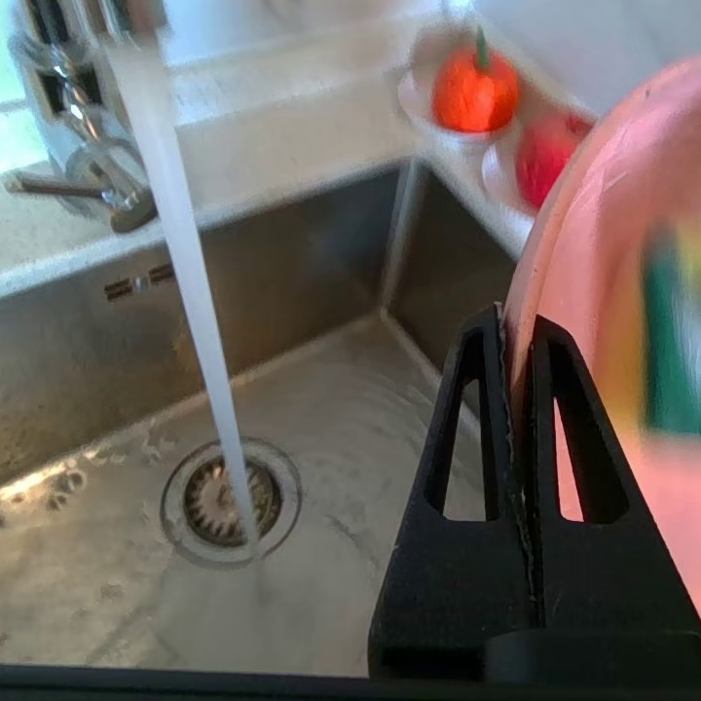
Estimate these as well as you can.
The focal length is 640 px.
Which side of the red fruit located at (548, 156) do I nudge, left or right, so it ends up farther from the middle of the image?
left
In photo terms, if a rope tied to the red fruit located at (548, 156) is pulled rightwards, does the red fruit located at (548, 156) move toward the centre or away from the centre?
away from the centre
